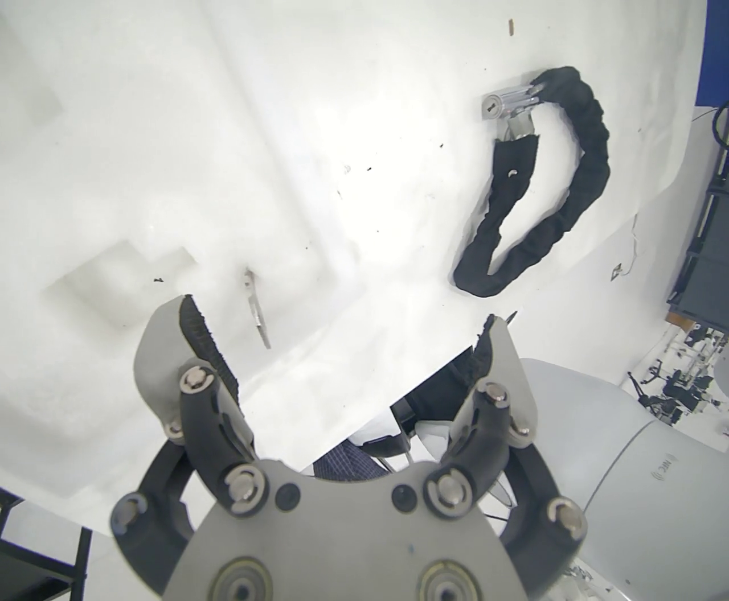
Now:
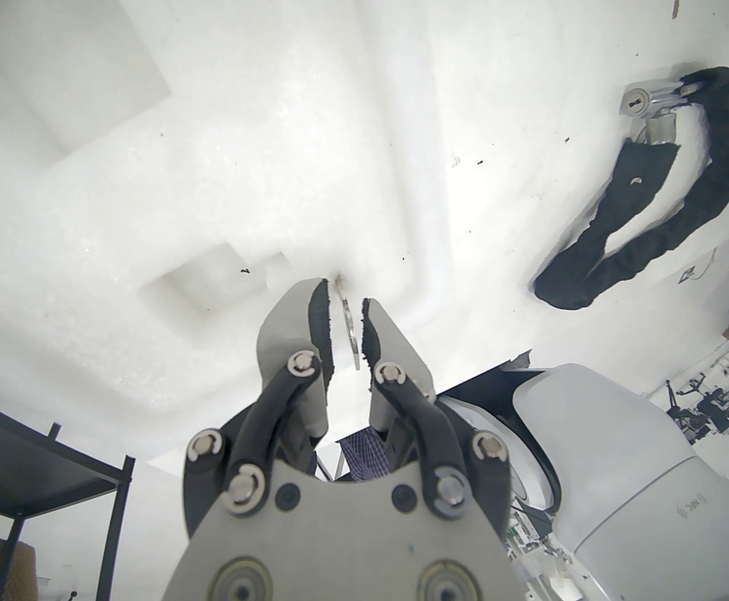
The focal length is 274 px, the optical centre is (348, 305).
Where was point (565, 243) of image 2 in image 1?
[469, 237]
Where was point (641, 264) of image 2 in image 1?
[545, 249]
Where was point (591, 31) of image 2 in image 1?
[438, 54]
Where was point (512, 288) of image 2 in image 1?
[434, 282]
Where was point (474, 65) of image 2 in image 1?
[342, 88]
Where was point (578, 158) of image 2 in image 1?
[457, 160]
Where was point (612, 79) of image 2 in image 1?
[468, 91]
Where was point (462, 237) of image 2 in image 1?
[371, 236]
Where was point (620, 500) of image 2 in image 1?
[596, 478]
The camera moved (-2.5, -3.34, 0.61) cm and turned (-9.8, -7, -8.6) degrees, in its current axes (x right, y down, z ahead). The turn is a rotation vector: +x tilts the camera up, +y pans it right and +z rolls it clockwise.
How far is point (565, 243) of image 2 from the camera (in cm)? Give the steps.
Same point in image 1: (469, 237)
Lens distortion: too large to triangulate
Depth ~ 21.7 cm
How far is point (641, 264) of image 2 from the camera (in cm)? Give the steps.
Same point in image 1: (545, 249)
Lens distortion: too large to triangulate
Depth ~ 24.1 cm
